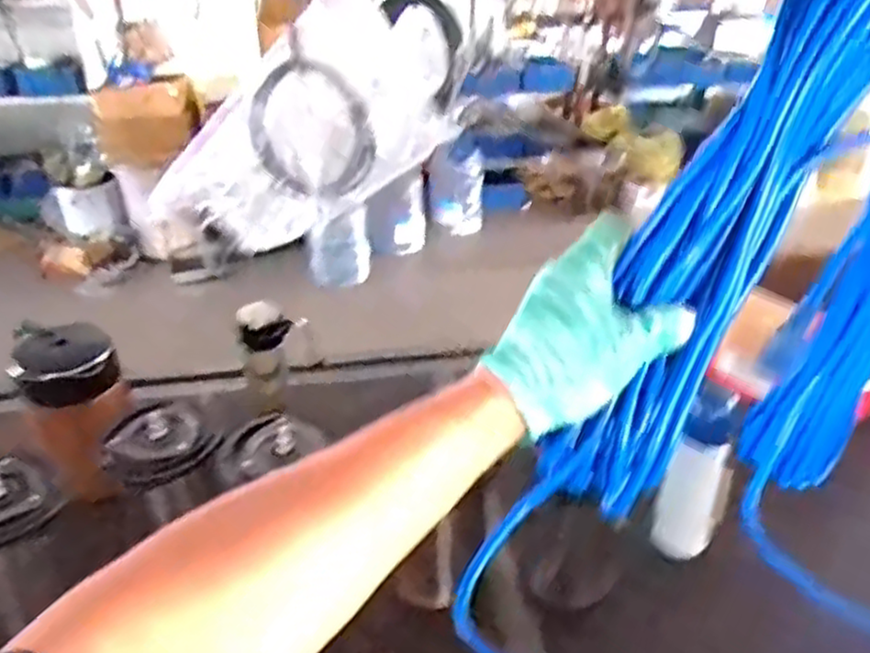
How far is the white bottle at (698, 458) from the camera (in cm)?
89.5
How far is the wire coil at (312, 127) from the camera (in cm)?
47.6
